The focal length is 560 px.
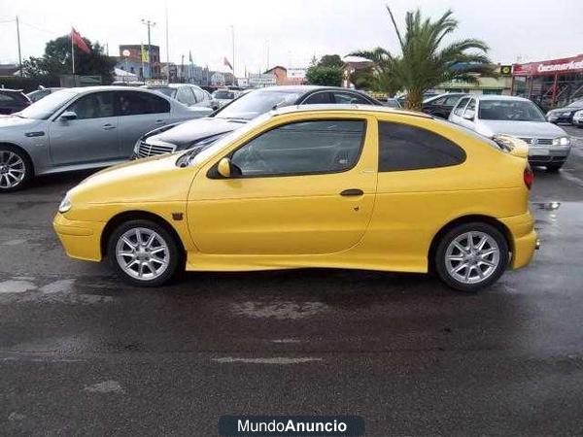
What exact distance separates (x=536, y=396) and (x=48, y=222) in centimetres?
595

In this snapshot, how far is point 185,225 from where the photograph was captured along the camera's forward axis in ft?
15.0

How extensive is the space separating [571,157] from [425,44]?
5.82 metres

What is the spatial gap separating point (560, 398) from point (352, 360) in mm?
1241

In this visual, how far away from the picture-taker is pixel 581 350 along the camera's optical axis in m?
3.84

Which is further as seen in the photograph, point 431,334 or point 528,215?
point 528,215

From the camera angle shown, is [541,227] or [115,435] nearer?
[115,435]

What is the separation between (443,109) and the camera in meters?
20.9

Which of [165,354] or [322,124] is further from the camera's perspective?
[322,124]

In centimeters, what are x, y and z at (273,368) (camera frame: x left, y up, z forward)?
(11, -95, 355)

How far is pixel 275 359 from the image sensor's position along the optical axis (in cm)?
366

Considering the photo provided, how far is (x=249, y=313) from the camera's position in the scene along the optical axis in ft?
14.4

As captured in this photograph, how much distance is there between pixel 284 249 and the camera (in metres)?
4.65

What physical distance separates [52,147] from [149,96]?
2046mm

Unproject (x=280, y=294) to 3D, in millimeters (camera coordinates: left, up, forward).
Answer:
(96, -652, 4766)

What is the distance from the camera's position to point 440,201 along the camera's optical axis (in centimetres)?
457

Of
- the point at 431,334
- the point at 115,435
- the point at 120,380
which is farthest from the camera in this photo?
the point at 431,334

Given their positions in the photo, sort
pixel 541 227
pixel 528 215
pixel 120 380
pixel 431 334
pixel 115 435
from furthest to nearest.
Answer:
pixel 541 227, pixel 528 215, pixel 431 334, pixel 120 380, pixel 115 435

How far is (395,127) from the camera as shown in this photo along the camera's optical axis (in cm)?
468

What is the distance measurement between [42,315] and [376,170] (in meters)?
2.87

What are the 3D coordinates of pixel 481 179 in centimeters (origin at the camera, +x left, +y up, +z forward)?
(-157, 33, 461)

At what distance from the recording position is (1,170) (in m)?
8.67

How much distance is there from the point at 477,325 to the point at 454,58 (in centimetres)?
1502
